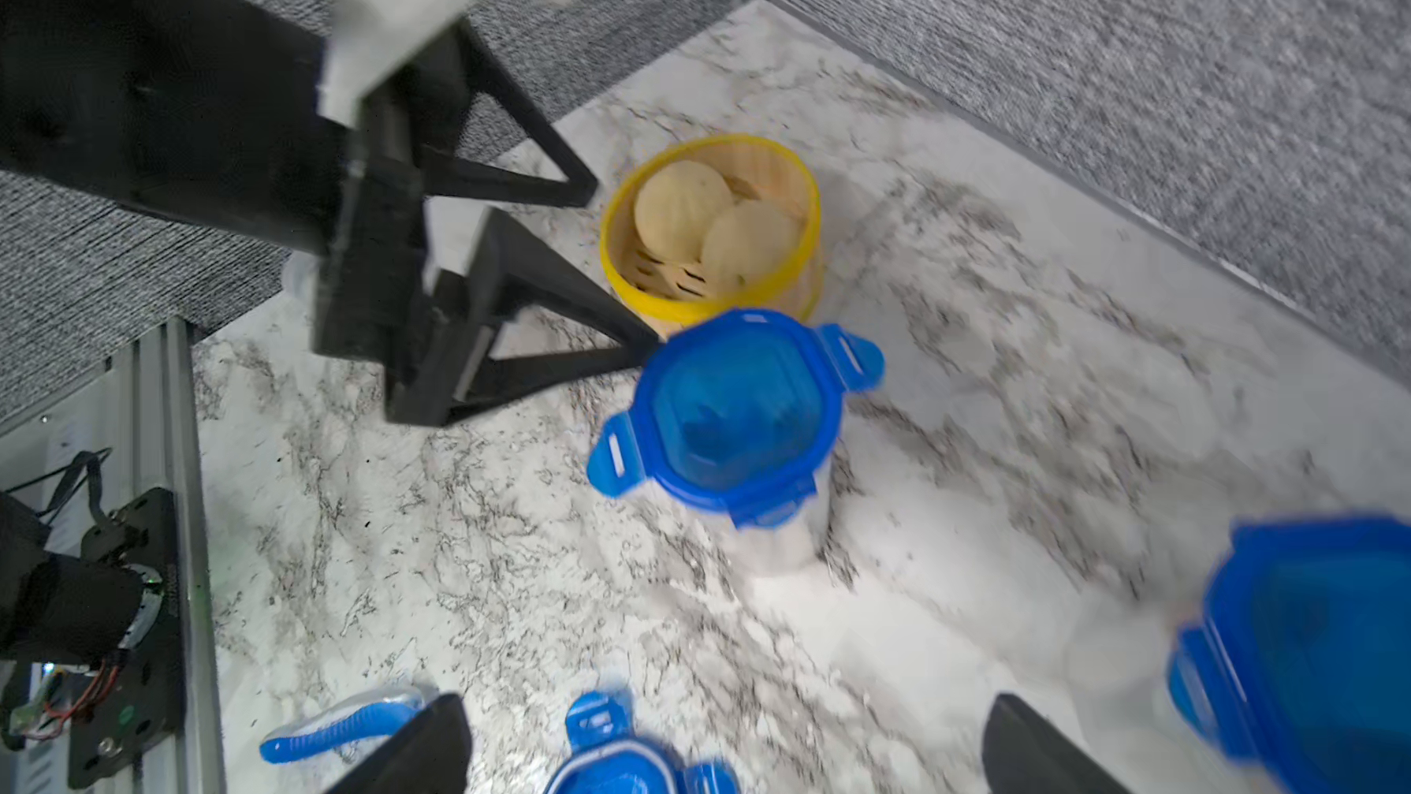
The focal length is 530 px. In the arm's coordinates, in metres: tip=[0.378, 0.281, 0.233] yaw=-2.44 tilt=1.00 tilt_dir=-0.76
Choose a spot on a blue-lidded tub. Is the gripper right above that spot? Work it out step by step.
Blue-lidded tub: pixel (1339, 668)
Where the gripper would land: (796, 749)
Offset right in the image ≈ 0.160 m
Offset up in the image ≈ 0.019 m
Image right, in the arm's axes = (cos(yaw), sin(yaw)) = (cos(-2.44), sin(-2.44)) = (-0.764, -0.645)
Image up, in the arm's axes = (-sin(yaw), cos(yaw)) = (0.645, -0.764)
Move = offset right × image right + offset up × image up = 0.160 × (-0.764, -0.645) + 0.019 × (0.645, -0.764) = (-0.110, -0.118) m
Goal = tip + move = (0.378, 0.281) + (-0.110, -0.118) = (0.268, 0.163) m
Distance to move = √((-0.110)² + (-0.118)²) = 0.161 m
Lined up (within 0.02 m)? 0.161 ≥ 0.02, so no
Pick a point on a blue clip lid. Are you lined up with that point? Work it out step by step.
Blue clip lid: pixel (729, 425)
Where the gripper would land: (796, 749)
Offset right in the image ≈ -0.015 m
Offset up in the image ≈ 0.105 m
Image right, in the arm's axes = (cos(yaw), sin(yaw)) = (cos(-2.44), sin(-2.44)) = (-0.764, -0.645)
Image up, in the arm's axes = (-sin(yaw), cos(yaw)) = (0.645, -0.764)
Move = offset right × image right + offset up × image up = -0.015 × (-0.764, -0.645) + 0.105 × (0.645, -0.764) = (0.079, -0.071) m
Goal = tip + move = (0.378, 0.281) + (0.079, -0.071) = (0.457, 0.210) m
Distance to move = √(0.079² + (-0.071)²) = 0.106 m
Lined up (within 0.02 m)? 0.106 ≥ 0.02, so no
